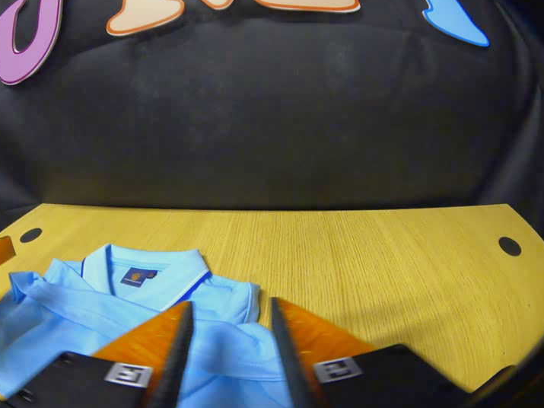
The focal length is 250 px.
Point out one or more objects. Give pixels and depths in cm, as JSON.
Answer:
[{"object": "table", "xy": [399, 267], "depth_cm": 26.9}]

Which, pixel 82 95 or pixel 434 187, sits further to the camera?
pixel 434 187

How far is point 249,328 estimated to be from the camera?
0.631 ft

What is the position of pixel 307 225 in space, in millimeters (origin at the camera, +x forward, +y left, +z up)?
(358, -54, -36)

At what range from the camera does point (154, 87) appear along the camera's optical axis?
0.28m

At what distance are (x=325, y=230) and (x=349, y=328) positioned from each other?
176 mm

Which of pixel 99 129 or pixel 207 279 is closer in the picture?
pixel 207 279

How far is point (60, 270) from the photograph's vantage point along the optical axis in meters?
0.23

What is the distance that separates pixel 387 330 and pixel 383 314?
0.072 feet

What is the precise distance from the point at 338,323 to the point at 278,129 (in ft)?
0.93

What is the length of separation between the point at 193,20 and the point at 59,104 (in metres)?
0.27

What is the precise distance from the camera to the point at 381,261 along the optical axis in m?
0.28

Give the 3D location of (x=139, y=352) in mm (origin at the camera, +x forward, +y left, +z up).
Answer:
(73, 52, -73)

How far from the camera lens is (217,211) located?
39.8 centimetres

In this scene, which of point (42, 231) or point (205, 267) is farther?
point (42, 231)

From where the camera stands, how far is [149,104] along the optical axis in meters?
0.29

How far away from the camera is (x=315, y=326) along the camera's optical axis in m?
0.11

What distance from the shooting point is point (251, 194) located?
385 mm
